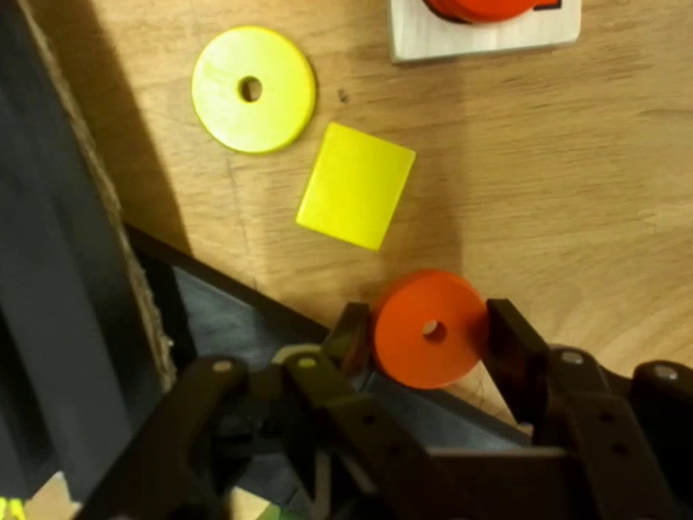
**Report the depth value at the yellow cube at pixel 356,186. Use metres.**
0.157 m.

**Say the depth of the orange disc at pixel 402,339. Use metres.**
The orange disc at pixel 402,339 sits about 0.157 m away.

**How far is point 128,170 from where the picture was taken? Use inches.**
About 6.7 in.

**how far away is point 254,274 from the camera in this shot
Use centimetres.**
18.1 cm or so.

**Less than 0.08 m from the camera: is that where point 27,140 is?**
no

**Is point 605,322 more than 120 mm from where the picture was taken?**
yes

